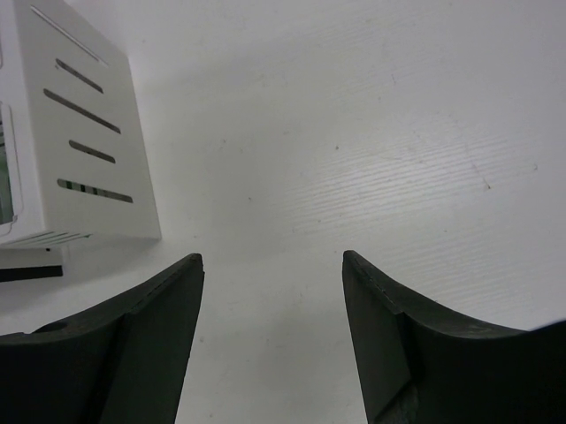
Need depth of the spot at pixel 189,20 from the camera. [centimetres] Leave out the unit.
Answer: 33.9
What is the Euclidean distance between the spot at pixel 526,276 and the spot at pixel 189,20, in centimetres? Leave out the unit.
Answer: 37.3
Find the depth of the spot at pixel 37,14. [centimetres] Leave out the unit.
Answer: 23.6
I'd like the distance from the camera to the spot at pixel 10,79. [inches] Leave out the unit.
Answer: 8.2
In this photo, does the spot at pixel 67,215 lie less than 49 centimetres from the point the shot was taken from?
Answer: yes
